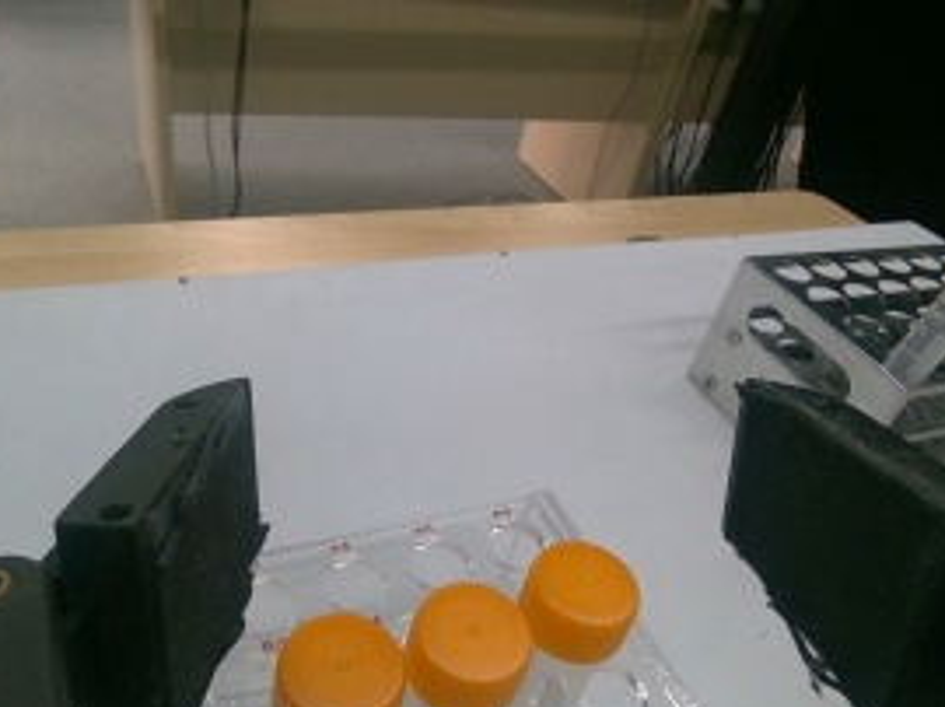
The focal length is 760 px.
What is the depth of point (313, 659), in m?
0.118
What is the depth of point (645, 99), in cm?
171.7
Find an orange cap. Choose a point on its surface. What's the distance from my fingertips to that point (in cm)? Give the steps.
Where the fingertips would meet: at (485, 463), depth: about 11.2 cm
Orange cap: at (341, 673), depth: about 11.7 cm
Ahead = object depth - fingertip depth = 11.7 - 11.2 = 0.5 cm
Right of the fingertips: about -2.2 cm
Down from the fingertips: about 3.3 cm
Distance = sqrt(ahead^2 + right^2 + down^2) = sqrt(0.5^2 + (-2.2)^2 + 3.3^2) = 4.0 cm
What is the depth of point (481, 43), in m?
1.523
